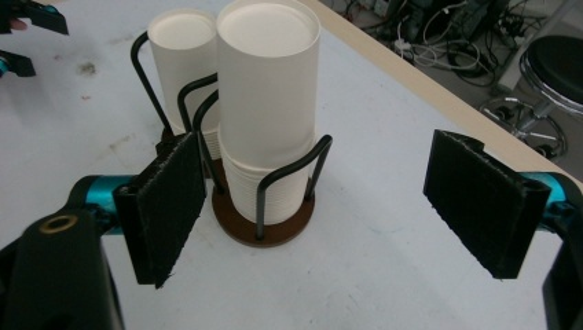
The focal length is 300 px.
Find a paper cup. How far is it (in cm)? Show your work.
Pixel: (268, 29)
Edge pixels: (219, 83), (315, 83)
Span in the image = 315 − 219 = 96 px
True span ≈ 5.7 cm
Depth = focal length × true span / span in the image = 300 × 5.7 / 96 = 17.8 cm
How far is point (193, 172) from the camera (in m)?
0.098
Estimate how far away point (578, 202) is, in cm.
7.4
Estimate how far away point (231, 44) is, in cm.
15.0
